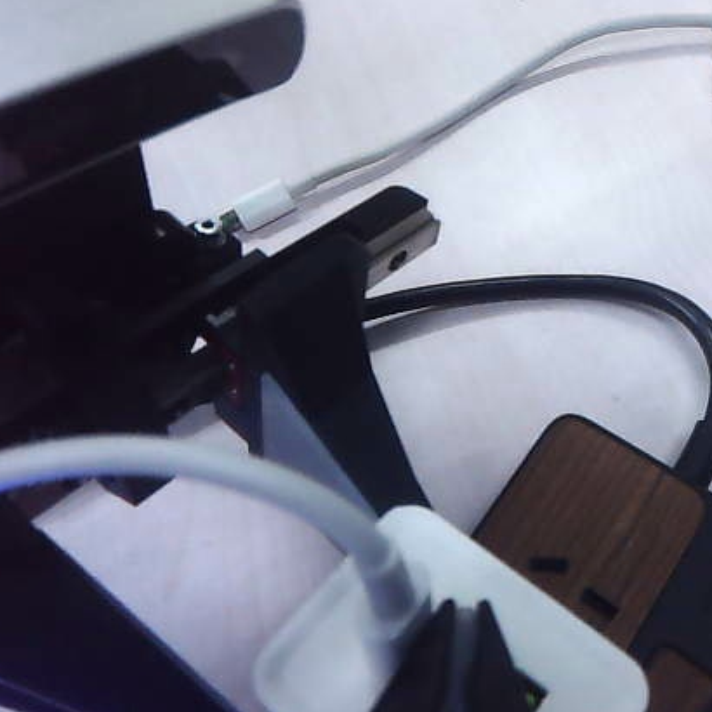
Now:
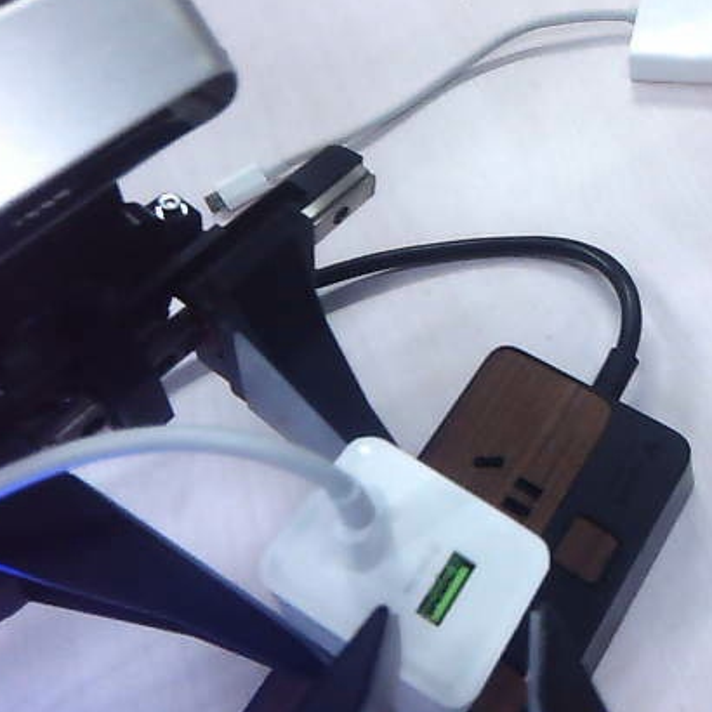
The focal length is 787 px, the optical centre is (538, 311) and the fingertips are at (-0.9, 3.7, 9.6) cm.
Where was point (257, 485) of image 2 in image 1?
[265, 566]
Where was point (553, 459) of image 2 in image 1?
[630, 566]
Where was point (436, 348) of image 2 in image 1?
[482, 407]
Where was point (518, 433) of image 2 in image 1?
[586, 529]
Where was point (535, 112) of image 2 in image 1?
[601, 128]
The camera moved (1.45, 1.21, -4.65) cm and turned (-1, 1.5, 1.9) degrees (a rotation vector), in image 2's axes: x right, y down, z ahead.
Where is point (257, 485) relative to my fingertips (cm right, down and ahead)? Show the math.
Match in image 1: (265, 566)
Lens distortion: small
With the camera's turn undone = (265, 566) rotated by (1, -1.5, -1.9) degrees = (252, 562)
Disparity in y = 562 - 485 = 77 px
Pixels from centre = 562 - 311 = 251 px
Depth = (focal length * move down - pixels from centre * move ahead) / disparity = (787 * 1.21 - 251 * (-4.65)) / 77 = (952.27 - (-1167.15)) / 77 = 2119.42 / 77 = 27.5 cm
Right of the camera = (x - centre x) * depth / focal length = (257 - 538) * 27.5 / 787 = -9.8 cm
Down from the camera = (y - centre y) * depth / focal length = (485 - 311) * 27.5 / 787 = 6.1 cm
From the fingertips = (right, down, depth) - fingertips = (-9.8, 6.1, 27.5) - (-0.9, 3.7, 9.6) = (-8.9, 2.4, 17.9) cm
Between the fingers? no
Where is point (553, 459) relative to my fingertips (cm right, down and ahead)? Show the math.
Match in image 1: (630, 566)
Lens distortion: small
With the camera's turn undone = (630, 566) rotated by (1, -1.5, -1.9) degrees = (617, 547)
Disparity in y = 547 - 459 = 88 px
Pixels from centre = 547 - 311 = 236 px
Depth = (focal length * move down - pixels from centre * move ahead) / disparity = (787 * 1.21 - 236 * (-4.65)) / 88 = (952.27 - (-1097.4)) / 88 = 2049.67 / 88 = 23.3 cm
Right of the camera = (x - centre x) * depth / focal length = (553 - 538) * 23.3 / 787 = 0.4 cm
Down from the camera = (y - centre y) * depth / focal length = (459 - 311) * 23.3 / 787 = 4.4 cm
From the fingertips = (right, down, depth) - fingertips = (0.4, 4.4, 23.3) - (-0.9, 3.7, 9.6) = (1.3, 0.7, 13.7) cm
Between the fingers? no
